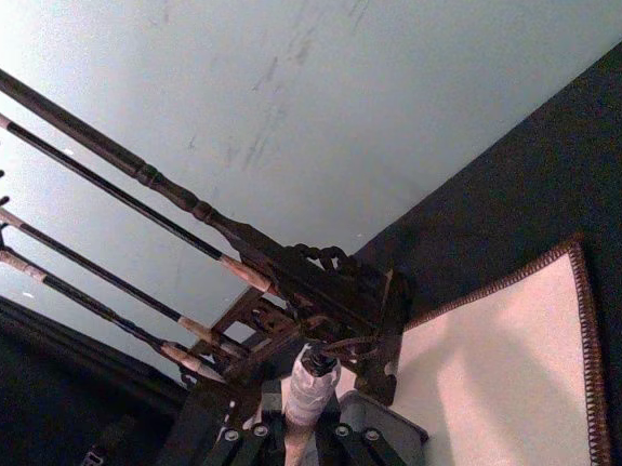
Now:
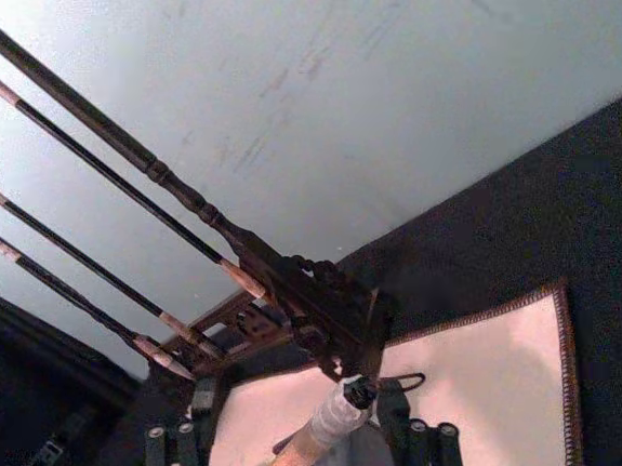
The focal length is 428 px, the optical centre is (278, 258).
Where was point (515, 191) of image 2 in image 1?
[529, 150]
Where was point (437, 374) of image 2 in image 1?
[454, 352]
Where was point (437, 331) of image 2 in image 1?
[453, 307]
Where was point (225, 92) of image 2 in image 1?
[220, 91]
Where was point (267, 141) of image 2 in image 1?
[269, 134]
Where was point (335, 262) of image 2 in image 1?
[354, 249]
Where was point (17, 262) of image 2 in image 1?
[44, 281]
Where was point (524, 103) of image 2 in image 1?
[528, 53]
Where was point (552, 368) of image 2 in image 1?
[571, 333]
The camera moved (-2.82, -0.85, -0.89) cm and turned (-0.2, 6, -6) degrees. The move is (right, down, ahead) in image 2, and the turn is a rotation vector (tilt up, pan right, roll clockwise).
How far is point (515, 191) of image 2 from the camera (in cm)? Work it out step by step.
Match in image 1: (529, 150)
Lens distortion: small
With the camera's turn undone = (529, 150) rotated by (0.2, -6, 6) degrees = (482, 177)
Parallax in x = 482 - 515 = -33 px
Pixels from centre = 482 - 278 = 204 px
Depth = (focal length * move right - pixels from centre * move ahead) / parallax = (428 * (-2.82) - 204 * (-0.89)) / (-33) = (-1206.96 - (-181.56)) / (-33) = -1025.4 / (-33) = 31.1 cm
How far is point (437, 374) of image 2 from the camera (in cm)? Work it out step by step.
Match in image 1: (454, 352)
Lens distortion: small
With the camera's turn undone = (454, 352) rotated by (0.2, -6, 6) degrees = (393, 362)
Parallax in x = 393 - 437 = -44 px
Pixels from centre = 393 - 278 = 115 px
Depth = (focal length * move right - pixels from centre * move ahead) / parallax = (428 * (-2.82) - 115 * (-0.89)) / (-44) = (-1206.96 - (-102.35)) / (-44) = -1104.61 / (-44) = 25.1 cm
